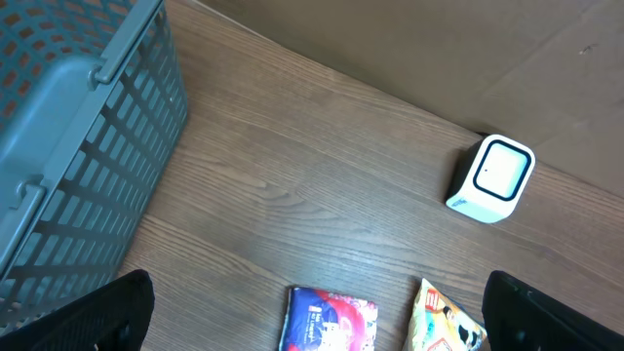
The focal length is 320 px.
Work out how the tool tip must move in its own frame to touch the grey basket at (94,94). 177 millimeters to the left / 20 millimeters up / 186 millimeters forward
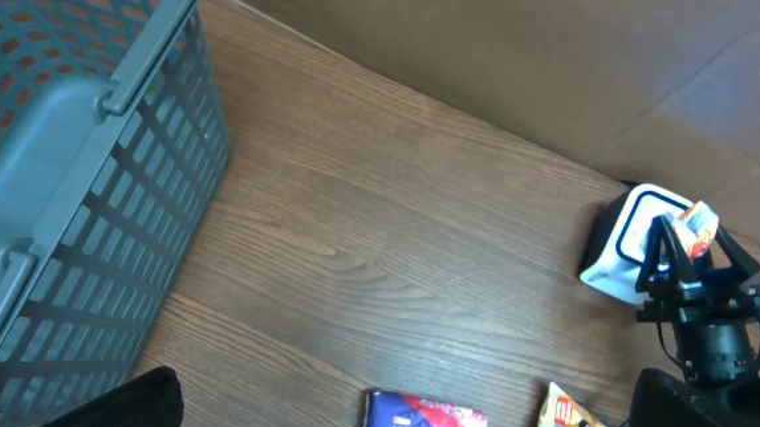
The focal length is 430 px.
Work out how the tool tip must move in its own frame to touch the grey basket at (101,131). 176 millimeters to the left / 18 millimeters up / 184 millimeters forward
